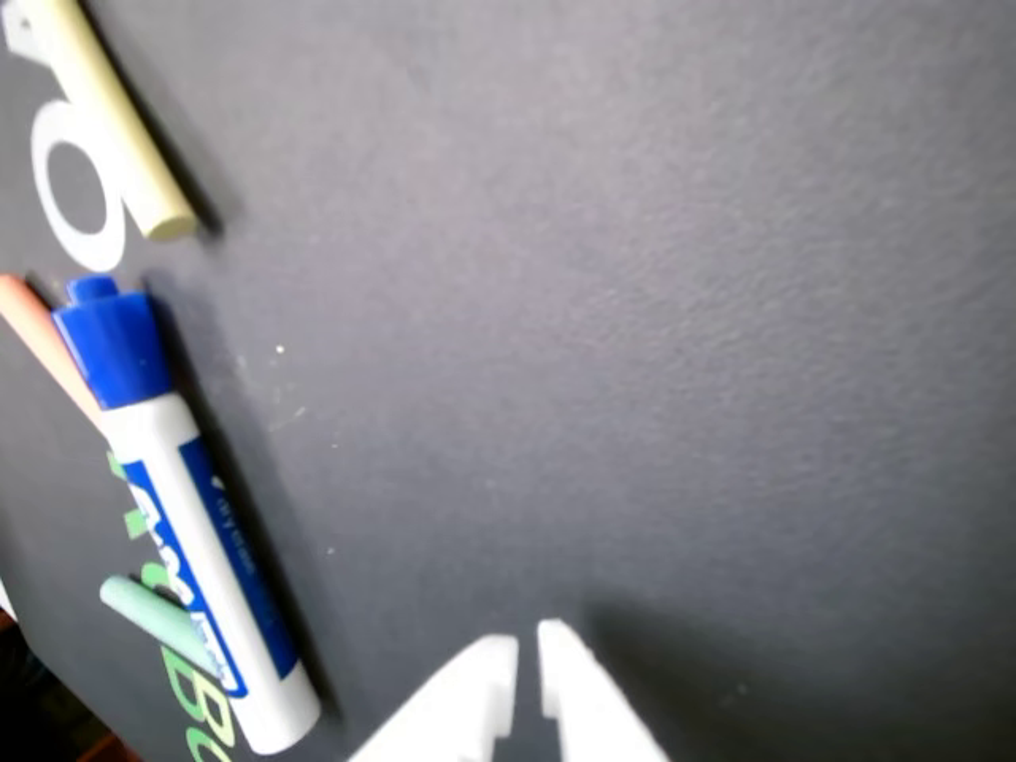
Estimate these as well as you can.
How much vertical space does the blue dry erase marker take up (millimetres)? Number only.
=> 18
